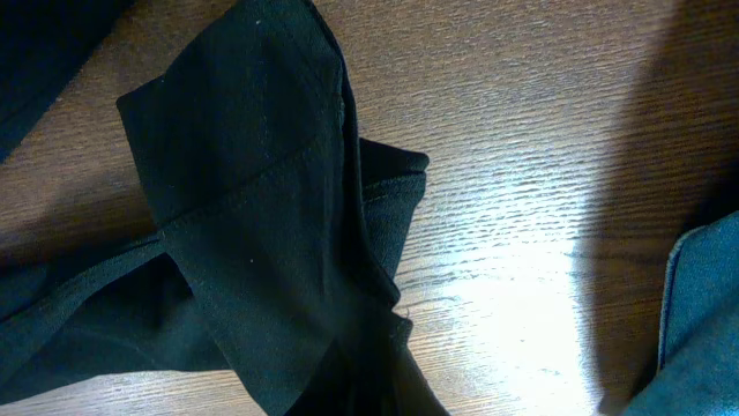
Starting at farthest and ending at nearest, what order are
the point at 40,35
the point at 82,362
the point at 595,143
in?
the point at 82,362
the point at 595,143
the point at 40,35

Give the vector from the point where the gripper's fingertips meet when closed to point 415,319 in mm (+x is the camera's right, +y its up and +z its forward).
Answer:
(23, -19, 83)

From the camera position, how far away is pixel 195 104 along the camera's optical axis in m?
0.137

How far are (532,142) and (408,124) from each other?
51 mm

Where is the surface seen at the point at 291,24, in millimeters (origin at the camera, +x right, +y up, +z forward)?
(-26, 63, 130)

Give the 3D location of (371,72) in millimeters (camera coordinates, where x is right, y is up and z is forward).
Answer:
(2, 49, 135)

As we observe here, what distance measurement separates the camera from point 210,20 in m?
0.127

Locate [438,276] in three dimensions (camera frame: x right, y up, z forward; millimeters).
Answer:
(33, -32, 170)

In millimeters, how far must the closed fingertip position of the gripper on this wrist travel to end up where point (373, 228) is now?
67

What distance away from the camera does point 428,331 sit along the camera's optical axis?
0.593 ft

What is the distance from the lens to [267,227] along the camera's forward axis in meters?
0.151

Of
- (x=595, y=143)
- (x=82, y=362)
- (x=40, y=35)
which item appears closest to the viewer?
(x=40, y=35)

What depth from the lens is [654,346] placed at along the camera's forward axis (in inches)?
7.54

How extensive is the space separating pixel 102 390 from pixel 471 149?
0.212m

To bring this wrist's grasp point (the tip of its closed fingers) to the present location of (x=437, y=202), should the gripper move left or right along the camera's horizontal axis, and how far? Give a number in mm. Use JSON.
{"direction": "right", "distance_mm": 30}

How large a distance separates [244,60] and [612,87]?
0.137 meters

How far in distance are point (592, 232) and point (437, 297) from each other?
0.245 ft

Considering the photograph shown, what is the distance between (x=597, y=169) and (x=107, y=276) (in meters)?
0.212

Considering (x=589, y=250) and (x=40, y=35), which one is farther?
(x=589, y=250)

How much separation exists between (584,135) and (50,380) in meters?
0.266

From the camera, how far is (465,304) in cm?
17.6

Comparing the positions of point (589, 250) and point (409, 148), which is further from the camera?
point (589, 250)

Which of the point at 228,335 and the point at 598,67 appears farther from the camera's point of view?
the point at 228,335

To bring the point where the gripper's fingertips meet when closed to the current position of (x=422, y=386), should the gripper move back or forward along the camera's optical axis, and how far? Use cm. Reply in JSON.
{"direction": "back", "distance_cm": 3.3}

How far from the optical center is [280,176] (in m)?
0.145

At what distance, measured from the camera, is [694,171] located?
15.6cm

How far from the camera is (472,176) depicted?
152 millimetres
